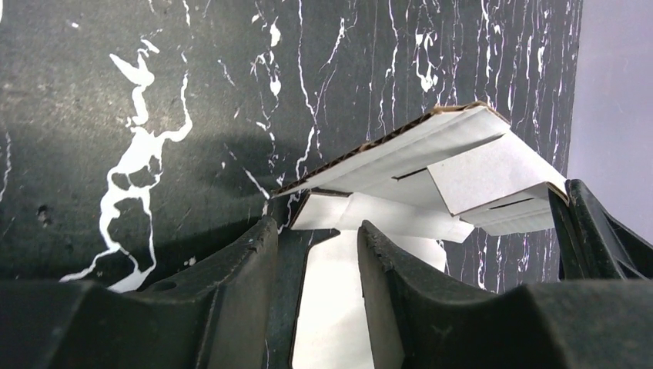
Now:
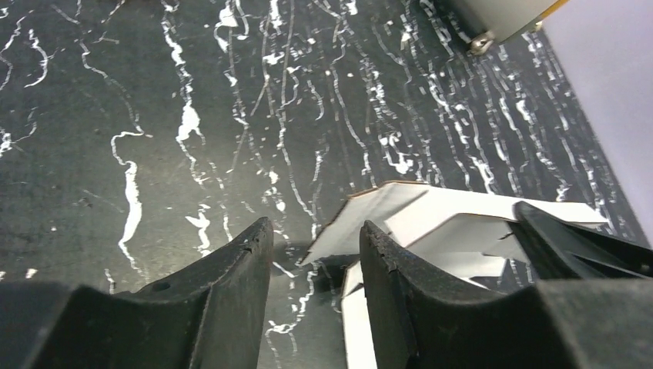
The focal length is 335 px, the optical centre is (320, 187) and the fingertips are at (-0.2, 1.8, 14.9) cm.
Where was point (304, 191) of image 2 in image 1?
[312, 74]
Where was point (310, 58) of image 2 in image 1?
out of view
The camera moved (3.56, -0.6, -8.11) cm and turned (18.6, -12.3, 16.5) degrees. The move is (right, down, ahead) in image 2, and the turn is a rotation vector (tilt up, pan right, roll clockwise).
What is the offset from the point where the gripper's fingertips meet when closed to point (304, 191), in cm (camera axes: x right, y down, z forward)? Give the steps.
In image 1: (312, 74)
Lens distortion: small
Corrected for the turn = (312, 74) rotated by (-18.6, 12.3, -16.5) degrees = (367, 182)
Disparity in x = 367 - 304 = 63 px
Pixels from centre = 367 - 320 = 47 px
Depth = (focal length * move right - pixels from centre * move ahead) / disparity = (335 * 3.56 - 47 * (-8.11)) / 63 = (1192.6 - (-381.17)) / 63 = 1573.77 / 63 = 25.0 cm
Right of the camera = (x - centre x) * depth / focal length = (304 - 320) * 25.0 / 335 = -1.2 cm
Down from the camera = (y - centre y) * depth / focal length = (191 - 187) * 25.0 / 335 = 0.3 cm
Offset = (right, down, depth) - fingertips = (-1.2, 0.3, 25.0) - (-0.2, 1.8, 14.9) = (-1.0, -1.5, 10.1) cm
Between the fingers? no
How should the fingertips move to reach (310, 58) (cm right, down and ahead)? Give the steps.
In image 1: out of view, so can't triangulate
Depth ~ 30.7 cm
Right of the camera ~ -0.9 cm
Down from the camera ~ -12.0 cm
Offset = (right, down, depth) - fingertips = (-0.9, -12.0, 30.7) - (-0.2, 1.8, 14.9) = (-0.7, -13.8, 15.8) cm
Between the fingers? no
